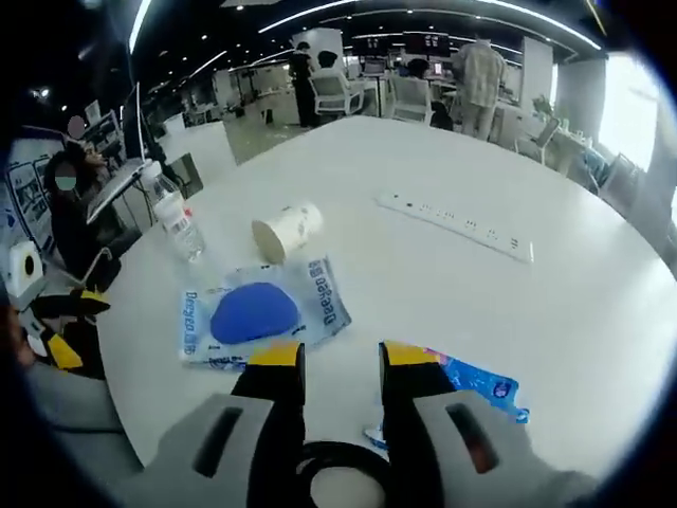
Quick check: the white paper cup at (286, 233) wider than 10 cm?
No
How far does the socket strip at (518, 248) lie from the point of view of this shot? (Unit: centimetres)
Around 27.9 cm
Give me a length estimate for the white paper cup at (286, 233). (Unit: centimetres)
Around 9.4 cm
